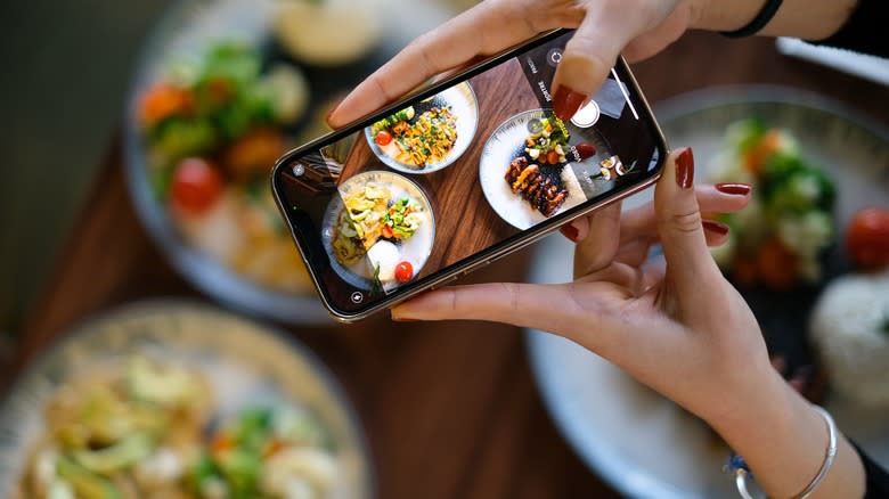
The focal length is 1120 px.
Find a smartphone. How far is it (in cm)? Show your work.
Location: (459, 177)
Endpoints: (295, 242), (647, 105)
Apparent size = √((647 − 295)² + (242 − 105)²) = 378 px
True size ≈ 14.0 cm
Distance from the camera = focal length × true size ÷ apparent size = 1120 × 14.0 ÷ 378 = 41.5 cm
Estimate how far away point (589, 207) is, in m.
0.407
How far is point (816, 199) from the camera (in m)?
0.556
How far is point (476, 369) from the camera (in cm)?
59.9
